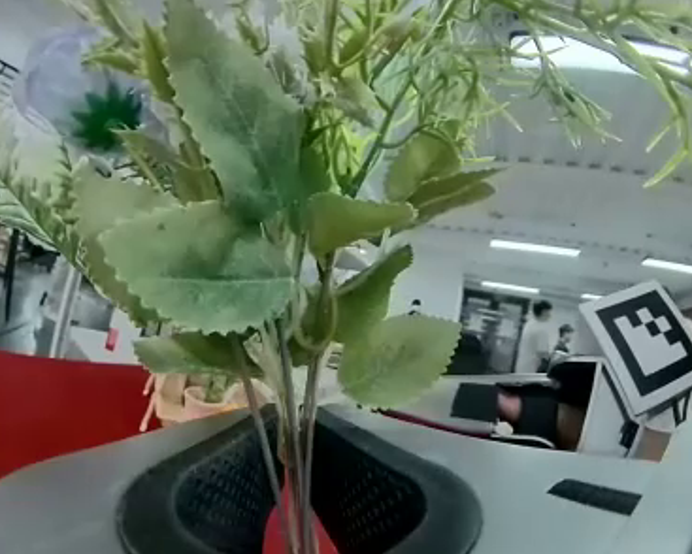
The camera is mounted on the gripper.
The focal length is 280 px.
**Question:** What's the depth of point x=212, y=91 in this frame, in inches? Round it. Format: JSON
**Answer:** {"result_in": 3}

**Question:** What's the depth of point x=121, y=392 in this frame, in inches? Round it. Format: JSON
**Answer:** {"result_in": 16}

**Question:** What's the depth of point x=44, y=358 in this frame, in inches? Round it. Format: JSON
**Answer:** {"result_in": 14}

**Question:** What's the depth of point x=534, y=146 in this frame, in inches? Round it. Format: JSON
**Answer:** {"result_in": 92}

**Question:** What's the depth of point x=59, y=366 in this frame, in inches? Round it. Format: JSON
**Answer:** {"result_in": 15}

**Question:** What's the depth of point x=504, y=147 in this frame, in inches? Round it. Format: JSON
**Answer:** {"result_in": 98}

